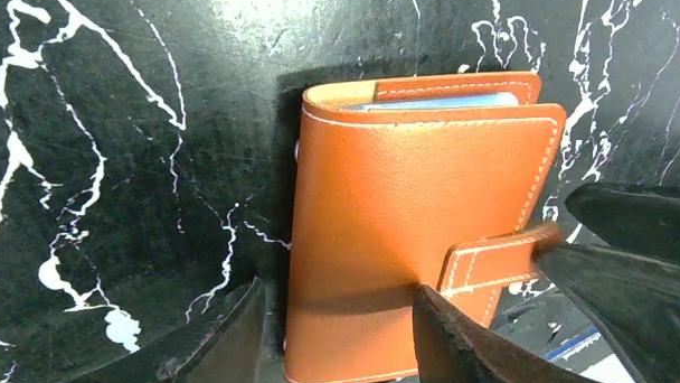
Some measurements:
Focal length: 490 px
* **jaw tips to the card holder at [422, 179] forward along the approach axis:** 0.8 centimetres
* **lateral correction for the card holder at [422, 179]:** 2.3 centimetres right
